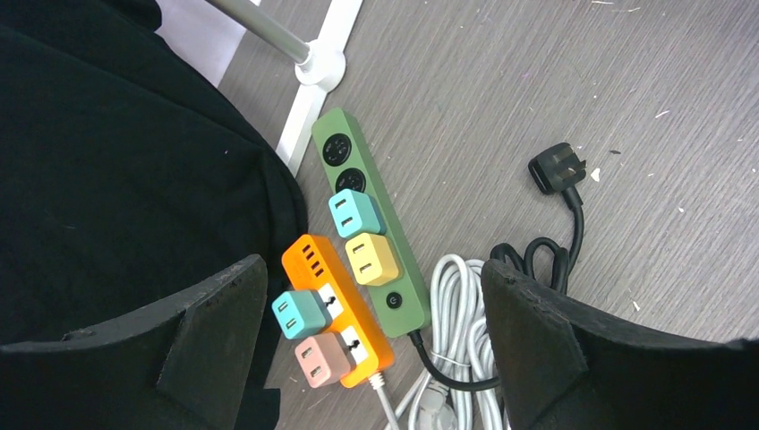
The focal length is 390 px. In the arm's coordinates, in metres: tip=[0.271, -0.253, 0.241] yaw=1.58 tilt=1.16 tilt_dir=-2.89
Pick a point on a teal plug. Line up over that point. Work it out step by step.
Teal plug: at (354, 210)
Spot straight below the gripper: (500, 286)
Gap right in the image ≈ -0.101 m
Gap up in the image ≈ 0.064 m
Image right, in the arm's axes = (cos(yaw), sin(yaw)) = (cos(1.58), sin(1.58)) = (-0.009, 1.000)
Image up, in the arm's axes = (-sin(yaw), cos(yaw)) = (-1.000, -0.009)
Move = gap right * image right + gap up * image up = -0.101 * (-0.009, 1.000) + 0.064 * (-1.000, -0.009) = (-0.063, -0.102) m
New position = tip + move = (0.271, -0.253) + (-0.063, -0.102) = (0.208, -0.355) m
Distance to move = sqrt((-0.063)^2 + (-0.102)^2) = 0.120 m
Already lined up (within 0.02 m)? 0.120 >= 0.02, so no
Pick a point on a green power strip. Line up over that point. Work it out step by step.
Green power strip: at (402, 296)
Spot straight below the gripper: (500, 286)
Gap right in the image ≈ -0.082 m
Gap up in the image ≈ -0.007 m
Image right, in the arm's axes = (cos(yaw), sin(yaw)) = (cos(1.58), sin(1.58)) = (-0.009, 1.000)
Image up, in the arm's axes = (-sin(yaw), cos(yaw)) = (-1.000, -0.009)
Move = gap right * image right + gap up * image up = -0.082 * (-0.009, 1.000) + (-0.007) * (-1.000, -0.009) = (0.008, -0.082) m
New position = tip + move = (0.271, -0.253) + (0.008, -0.082) = (0.279, -0.335) m
Distance to move = sqrt(0.008^2 + (-0.082)^2) = 0.082 m
Already lined up (within 0.02 m)? 0.082 >= 0.02, so no
